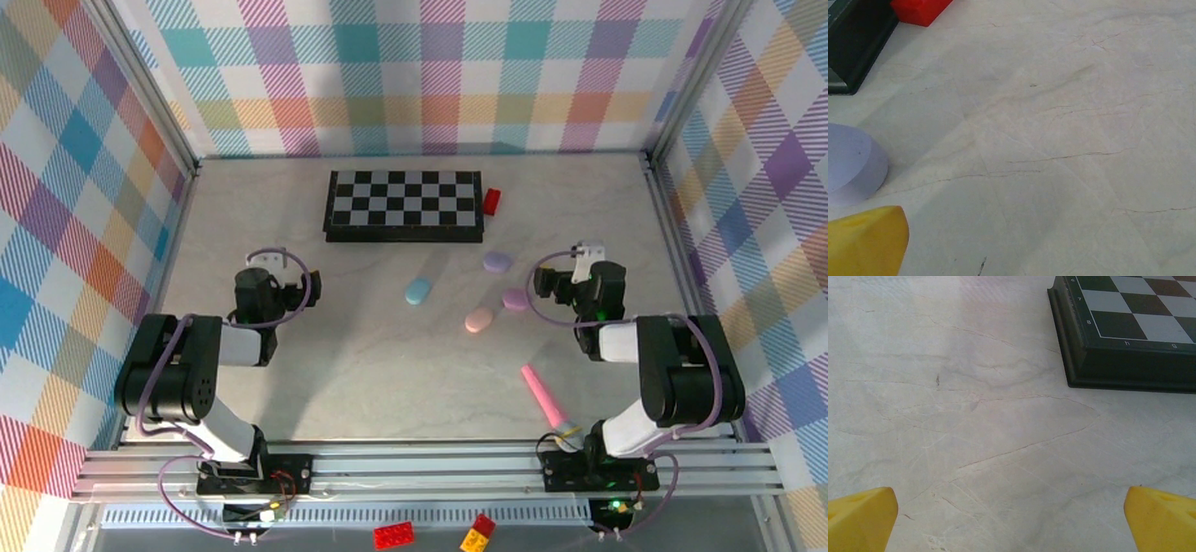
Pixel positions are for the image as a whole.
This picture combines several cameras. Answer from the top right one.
the lilac case at pixel column 841, row 164 along-axis offset from the jaw tips (m): 0.055
the lilac case at pixel column 841, row 164 lateral offset from the gripper axis (m; positive means right): -0.109
